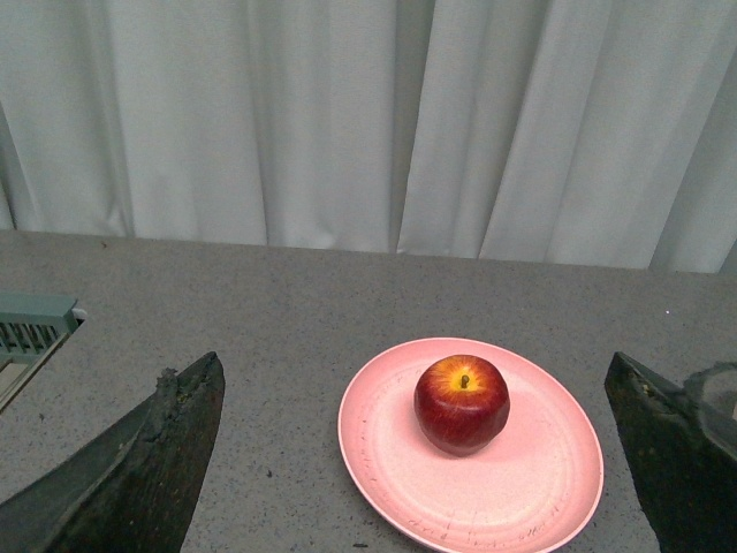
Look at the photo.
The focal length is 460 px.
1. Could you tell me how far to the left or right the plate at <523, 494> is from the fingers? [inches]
right: 4.6
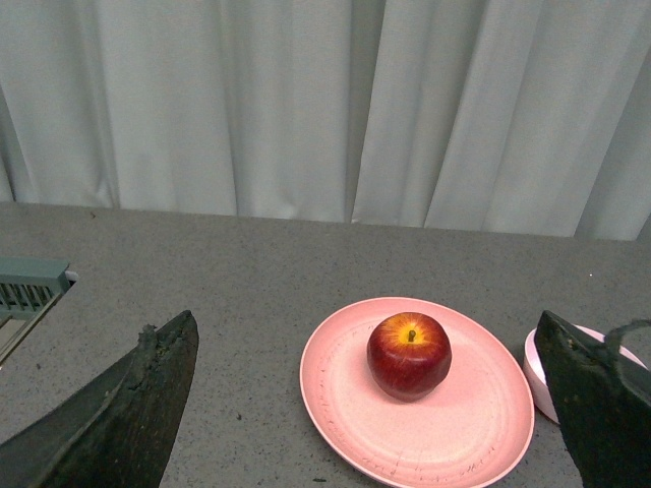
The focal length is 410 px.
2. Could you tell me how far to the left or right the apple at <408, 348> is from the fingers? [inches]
right: 2.6
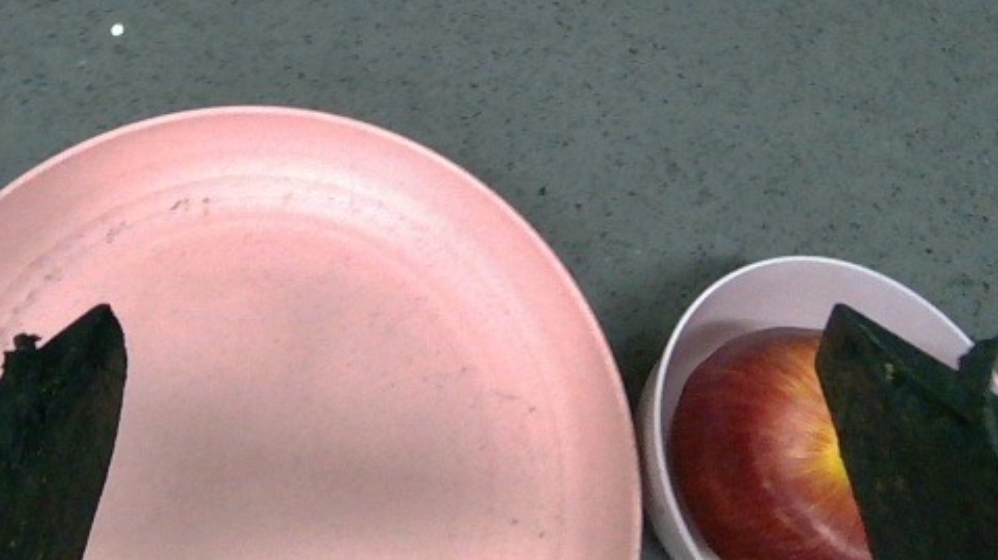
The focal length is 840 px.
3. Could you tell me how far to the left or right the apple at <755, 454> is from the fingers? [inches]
right: 3.4
